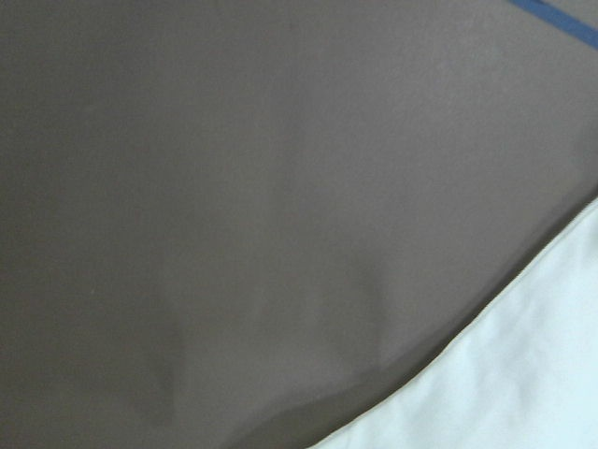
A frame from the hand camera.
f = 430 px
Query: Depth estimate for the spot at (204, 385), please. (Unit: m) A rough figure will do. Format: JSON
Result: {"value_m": 0.18}
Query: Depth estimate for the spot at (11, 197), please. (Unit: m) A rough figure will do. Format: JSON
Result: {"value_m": 0.17}
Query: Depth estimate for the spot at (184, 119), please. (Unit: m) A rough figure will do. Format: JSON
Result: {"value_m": 0.18}
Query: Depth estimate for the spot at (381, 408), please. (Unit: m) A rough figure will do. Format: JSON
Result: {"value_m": 0.19}
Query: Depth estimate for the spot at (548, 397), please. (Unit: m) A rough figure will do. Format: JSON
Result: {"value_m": 0.20}
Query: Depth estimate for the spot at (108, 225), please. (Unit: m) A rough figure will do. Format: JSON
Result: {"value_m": 0.17}
